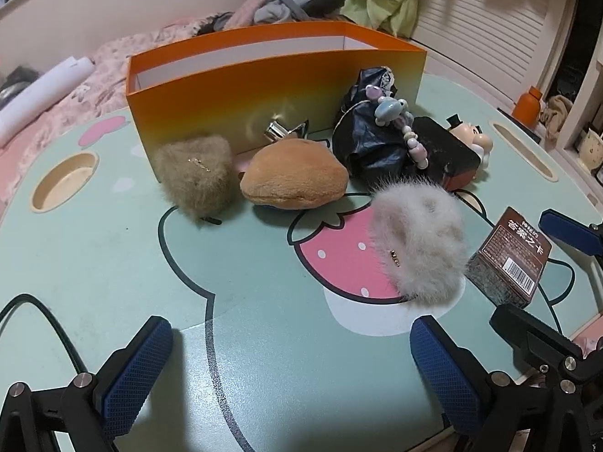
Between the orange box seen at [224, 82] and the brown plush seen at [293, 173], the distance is 0.073 m.
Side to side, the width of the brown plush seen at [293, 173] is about 0.049 m.
